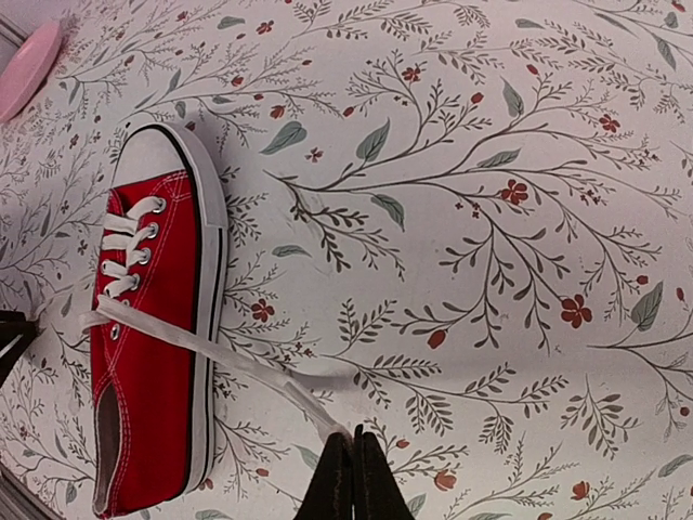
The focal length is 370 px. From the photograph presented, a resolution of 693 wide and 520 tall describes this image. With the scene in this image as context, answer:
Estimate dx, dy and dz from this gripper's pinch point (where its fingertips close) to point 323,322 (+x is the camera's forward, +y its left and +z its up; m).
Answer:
(0.110, 0.015, 0.016)

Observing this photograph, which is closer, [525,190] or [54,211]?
[525,190]

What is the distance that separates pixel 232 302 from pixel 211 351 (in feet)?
0.183

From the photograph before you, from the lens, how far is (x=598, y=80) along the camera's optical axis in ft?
0.639

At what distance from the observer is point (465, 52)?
221 millimetres

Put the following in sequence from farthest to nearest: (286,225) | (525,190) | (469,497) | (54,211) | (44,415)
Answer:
1. (54,211)
2. (44,415)
3. (286,225)
4. (525,190)
5. (469,497)

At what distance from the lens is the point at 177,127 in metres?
0.217

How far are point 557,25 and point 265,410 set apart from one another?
0.336 m

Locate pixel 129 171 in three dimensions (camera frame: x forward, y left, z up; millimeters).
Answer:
(208, 143, 56)

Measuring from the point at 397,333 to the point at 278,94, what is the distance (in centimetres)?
18.3

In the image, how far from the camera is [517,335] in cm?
17.8

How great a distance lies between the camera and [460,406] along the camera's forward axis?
0.581 feet

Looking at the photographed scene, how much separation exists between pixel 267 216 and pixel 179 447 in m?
0.148

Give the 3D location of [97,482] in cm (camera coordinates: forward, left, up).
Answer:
(14.2, 13.5, -12.1)

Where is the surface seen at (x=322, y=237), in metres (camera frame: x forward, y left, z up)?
(0.215, 0.015, 0.012)

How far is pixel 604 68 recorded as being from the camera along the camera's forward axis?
195 millimetres

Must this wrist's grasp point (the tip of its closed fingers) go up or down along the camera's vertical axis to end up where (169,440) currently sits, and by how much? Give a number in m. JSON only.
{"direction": "down", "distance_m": 0.047}

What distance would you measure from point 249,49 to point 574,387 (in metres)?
0.332

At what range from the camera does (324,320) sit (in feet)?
0.669

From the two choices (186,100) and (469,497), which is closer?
(469,497)

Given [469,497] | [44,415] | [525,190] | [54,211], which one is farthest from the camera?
[54,211]

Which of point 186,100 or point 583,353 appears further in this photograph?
point 186,100

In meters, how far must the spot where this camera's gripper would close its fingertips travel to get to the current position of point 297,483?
0.126

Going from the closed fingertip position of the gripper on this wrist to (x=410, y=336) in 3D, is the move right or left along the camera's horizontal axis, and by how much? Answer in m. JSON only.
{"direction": "right", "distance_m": 0.032}

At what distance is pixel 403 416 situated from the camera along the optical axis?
183 mm

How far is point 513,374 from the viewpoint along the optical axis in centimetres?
17.4

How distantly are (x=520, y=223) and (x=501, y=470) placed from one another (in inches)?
5.36
